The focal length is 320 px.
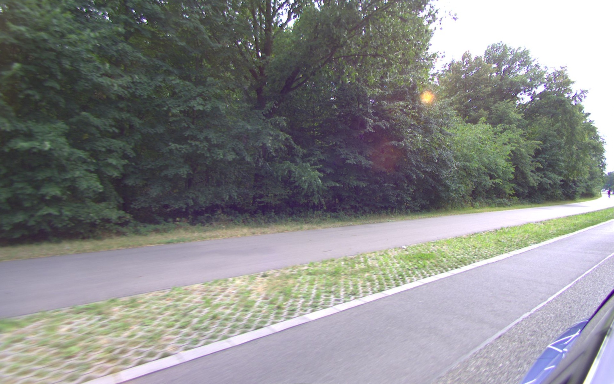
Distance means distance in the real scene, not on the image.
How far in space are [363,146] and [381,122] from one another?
1.63 metres

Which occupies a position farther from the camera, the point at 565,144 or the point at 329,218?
the point at 565,144

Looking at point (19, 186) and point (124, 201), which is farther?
point (124, 201)

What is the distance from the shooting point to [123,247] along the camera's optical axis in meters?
7.37

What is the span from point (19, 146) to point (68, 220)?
89.7 inches

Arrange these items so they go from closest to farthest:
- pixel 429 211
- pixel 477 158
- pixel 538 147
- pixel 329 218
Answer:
pixel 329 218 < pixel 429 211 < pixel 477 158 < pixel 538 147

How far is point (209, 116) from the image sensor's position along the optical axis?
11619mm

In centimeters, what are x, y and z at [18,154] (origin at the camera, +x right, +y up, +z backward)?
(-668, 77, -745)

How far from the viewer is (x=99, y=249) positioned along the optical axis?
7208 mm

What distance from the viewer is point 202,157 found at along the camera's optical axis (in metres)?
11.7

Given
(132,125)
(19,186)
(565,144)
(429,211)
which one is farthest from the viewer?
(565,144)

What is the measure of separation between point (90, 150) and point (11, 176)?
1662 mm

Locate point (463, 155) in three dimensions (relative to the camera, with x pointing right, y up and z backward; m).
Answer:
(10.52, 2.10, -20.83)

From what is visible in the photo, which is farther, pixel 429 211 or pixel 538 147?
pixel 538 147

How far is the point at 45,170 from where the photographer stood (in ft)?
25.1

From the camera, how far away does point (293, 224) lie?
38.4 ft

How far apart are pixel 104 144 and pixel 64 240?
104 inches

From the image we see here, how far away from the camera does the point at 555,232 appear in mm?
11179

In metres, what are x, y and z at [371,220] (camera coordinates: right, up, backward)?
(2.92, -1.32, -13.49)

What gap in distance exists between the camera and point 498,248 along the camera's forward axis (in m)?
8.11

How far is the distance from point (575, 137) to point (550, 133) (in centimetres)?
696

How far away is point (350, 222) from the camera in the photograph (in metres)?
12.7

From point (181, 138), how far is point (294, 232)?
538cm
